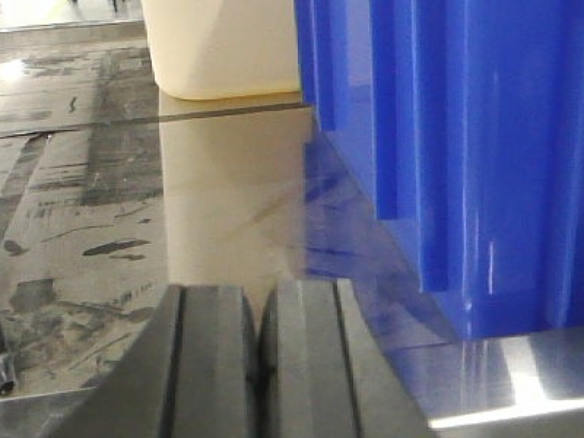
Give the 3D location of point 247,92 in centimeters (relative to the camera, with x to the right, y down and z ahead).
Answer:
(-3.7, -10.6, 59.6)

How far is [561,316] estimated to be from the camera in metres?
0.268

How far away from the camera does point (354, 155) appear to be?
42.1cm

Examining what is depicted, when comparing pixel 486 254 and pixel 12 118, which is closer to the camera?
pixel 486 254

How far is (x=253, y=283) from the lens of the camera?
0.331m

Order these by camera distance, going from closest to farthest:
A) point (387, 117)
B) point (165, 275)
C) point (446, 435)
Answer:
point (446, 435) < point (387, 117) < point (165, 275)

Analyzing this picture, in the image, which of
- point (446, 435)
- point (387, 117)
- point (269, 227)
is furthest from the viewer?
point (269, 227)

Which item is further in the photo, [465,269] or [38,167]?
[38,167]

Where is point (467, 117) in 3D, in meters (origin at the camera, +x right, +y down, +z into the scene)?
(0.058, -0.034, 0.240)

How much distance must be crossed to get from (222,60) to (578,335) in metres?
0.390

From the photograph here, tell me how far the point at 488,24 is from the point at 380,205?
127mm

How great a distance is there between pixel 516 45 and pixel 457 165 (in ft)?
0.157

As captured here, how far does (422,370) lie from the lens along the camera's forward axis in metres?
0.262

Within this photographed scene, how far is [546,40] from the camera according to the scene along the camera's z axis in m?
0.226

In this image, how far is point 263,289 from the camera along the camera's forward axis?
1.040 ft

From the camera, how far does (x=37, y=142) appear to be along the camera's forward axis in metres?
0.527

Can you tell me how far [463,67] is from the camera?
0.775 feet

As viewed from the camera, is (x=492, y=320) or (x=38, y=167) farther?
(x=38, y=167)

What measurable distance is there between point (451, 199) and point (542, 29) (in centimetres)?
7.0

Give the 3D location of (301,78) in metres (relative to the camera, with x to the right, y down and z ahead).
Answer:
(0.007, -0.105, 0.531)

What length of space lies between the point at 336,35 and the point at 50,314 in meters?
0.223

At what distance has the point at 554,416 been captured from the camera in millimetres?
236

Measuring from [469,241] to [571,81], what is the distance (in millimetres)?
65
